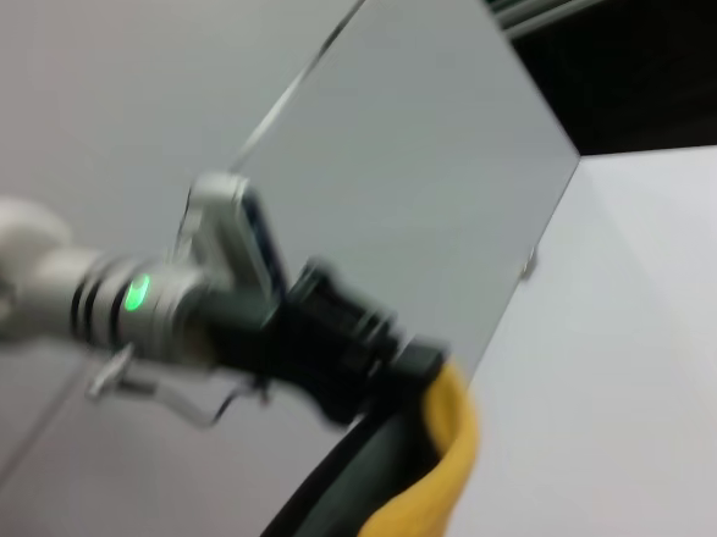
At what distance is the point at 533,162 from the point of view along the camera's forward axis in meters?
0.963

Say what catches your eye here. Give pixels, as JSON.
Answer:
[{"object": "towel", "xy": [437, 482]}]

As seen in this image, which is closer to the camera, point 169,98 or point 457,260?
point 169,98

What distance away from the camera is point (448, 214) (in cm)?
85.7

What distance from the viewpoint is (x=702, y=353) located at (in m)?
0.697

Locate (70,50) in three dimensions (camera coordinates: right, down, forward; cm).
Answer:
(-22.7, -17.2, 59.0)

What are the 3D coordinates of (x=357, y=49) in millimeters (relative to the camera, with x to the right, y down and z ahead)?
(-1, -230, 776)

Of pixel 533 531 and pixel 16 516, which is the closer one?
pixel 16 516

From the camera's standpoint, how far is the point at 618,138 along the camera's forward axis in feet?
5.074

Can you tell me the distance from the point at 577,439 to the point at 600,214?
318mm

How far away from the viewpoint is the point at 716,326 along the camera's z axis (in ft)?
2.312

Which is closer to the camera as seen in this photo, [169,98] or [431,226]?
[169,98]

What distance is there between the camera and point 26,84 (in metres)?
0.568

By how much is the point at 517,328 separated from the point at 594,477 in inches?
9.03

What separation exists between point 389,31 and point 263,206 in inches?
10.23

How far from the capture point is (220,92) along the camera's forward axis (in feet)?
2.206

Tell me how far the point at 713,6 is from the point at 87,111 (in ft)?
3.880

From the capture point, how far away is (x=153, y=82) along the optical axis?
2.075ft
